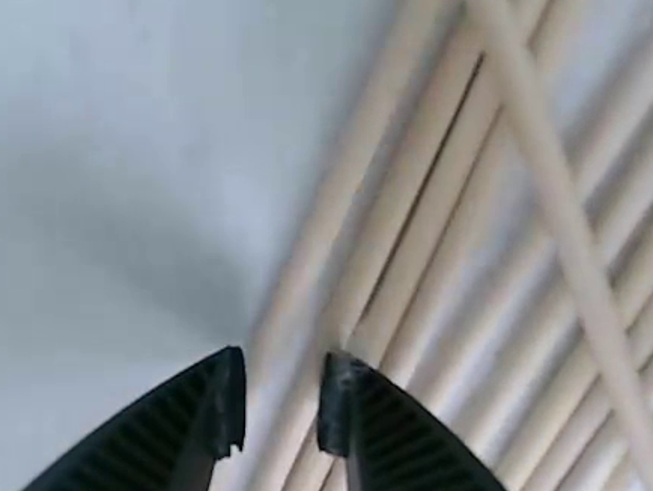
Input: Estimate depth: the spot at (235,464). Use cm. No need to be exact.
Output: That's 14 cm.
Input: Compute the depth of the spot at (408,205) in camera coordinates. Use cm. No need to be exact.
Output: The camera is 13 cm from the spot at (408,205).
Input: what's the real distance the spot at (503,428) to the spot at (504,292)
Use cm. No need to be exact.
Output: Best guess: 3 cm.
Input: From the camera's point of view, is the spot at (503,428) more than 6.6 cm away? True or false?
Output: true
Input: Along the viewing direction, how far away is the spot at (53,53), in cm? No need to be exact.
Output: Approximately 11 cm.
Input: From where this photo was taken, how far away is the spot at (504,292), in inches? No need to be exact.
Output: 5 in.
